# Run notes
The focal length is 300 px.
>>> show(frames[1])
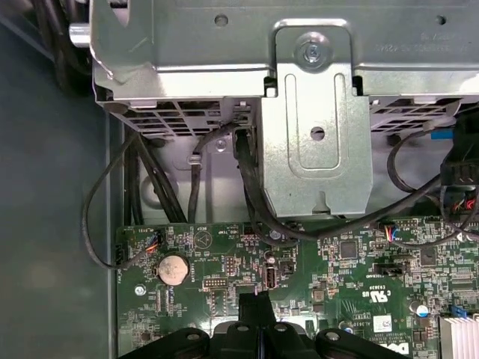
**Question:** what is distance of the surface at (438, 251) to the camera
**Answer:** 8.3 inches

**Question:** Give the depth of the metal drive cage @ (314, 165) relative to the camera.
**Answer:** 5.1 inches

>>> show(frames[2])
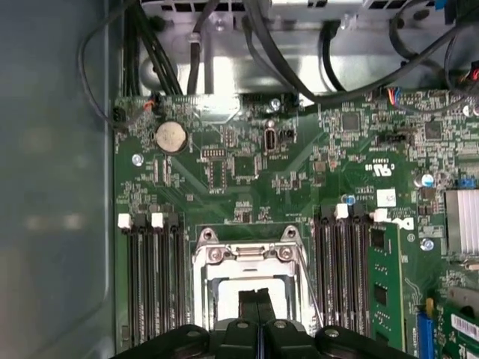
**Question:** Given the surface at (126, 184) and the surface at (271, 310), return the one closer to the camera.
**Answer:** The surface at (271, 310)

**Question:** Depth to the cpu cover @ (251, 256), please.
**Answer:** 7.6 inches

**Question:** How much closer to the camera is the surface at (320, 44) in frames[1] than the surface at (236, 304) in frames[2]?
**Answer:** 2.1 inches

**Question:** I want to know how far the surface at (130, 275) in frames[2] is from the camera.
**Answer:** 7.5 inches

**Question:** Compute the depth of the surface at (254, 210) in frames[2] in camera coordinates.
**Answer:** 7.9 inches

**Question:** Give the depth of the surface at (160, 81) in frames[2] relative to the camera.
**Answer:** 8.5 inches

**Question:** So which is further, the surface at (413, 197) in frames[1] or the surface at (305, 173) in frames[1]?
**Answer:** The surface at (413, 197) in frames[1]

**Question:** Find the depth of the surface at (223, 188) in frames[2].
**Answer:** 7.9 inches

